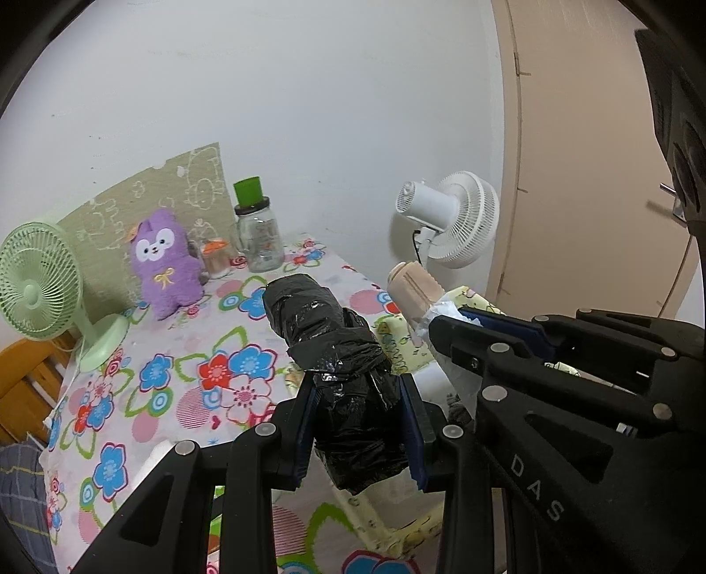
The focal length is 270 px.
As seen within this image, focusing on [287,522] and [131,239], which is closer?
[287,522]

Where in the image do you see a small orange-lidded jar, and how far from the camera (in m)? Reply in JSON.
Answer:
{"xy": [216, 258], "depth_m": 0.512}

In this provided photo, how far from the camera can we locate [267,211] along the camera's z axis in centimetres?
47.5

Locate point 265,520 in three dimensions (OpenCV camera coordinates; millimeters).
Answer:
(-20, 47, 44)

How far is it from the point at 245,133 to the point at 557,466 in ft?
2.207

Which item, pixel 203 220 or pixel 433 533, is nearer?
pixel 433 533

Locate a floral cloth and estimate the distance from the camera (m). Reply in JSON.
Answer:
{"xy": [176, 375], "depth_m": 0.326}

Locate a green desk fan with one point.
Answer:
(35, 282)

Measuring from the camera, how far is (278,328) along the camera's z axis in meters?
0.120

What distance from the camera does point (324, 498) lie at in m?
0.202

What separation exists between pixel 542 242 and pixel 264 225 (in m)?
1.042

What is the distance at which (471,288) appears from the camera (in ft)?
4.115

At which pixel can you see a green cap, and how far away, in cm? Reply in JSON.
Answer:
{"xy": [249, 193], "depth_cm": 44.0}

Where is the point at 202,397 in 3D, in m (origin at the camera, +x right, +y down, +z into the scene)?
(-0.198, 0.114, 0.297)

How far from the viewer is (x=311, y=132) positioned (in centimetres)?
55.2

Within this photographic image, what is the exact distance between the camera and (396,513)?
0.175 m

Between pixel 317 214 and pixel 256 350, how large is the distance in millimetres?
447

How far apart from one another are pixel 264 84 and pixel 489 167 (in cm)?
91.0

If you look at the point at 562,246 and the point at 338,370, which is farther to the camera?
the point at 562,246

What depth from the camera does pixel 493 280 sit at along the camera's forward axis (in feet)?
4.119

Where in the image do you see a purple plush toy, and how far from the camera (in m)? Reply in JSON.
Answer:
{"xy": [163, 264], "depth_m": 0.416}

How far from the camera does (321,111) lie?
53.2 centimetres
